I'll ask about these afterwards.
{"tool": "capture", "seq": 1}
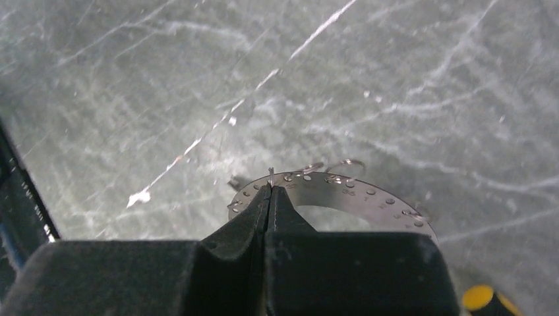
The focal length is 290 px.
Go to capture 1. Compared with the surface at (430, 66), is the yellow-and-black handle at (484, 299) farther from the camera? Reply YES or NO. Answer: NO
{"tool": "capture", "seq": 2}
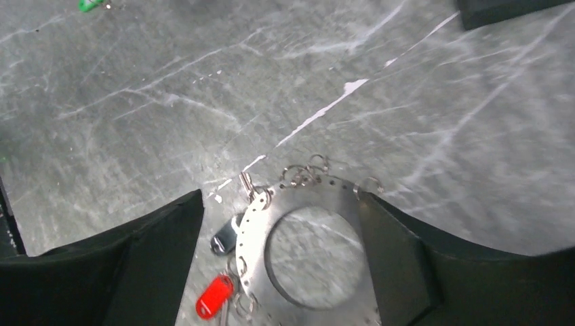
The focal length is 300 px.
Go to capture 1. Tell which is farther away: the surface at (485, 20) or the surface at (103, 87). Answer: surface at (103, 87)
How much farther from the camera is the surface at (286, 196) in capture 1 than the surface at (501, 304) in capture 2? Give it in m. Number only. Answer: 0.069
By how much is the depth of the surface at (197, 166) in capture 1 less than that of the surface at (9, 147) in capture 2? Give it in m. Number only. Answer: 0.101
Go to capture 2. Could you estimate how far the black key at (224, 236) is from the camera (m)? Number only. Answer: 0.281
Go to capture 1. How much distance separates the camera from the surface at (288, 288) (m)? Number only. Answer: 0.030
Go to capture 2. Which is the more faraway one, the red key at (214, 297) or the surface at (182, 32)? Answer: surface at (182, 32)
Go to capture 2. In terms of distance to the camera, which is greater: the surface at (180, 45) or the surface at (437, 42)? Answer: surface at (180, 45)
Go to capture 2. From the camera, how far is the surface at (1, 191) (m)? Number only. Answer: 0.377
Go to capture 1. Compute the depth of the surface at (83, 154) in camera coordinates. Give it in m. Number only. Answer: 0.325
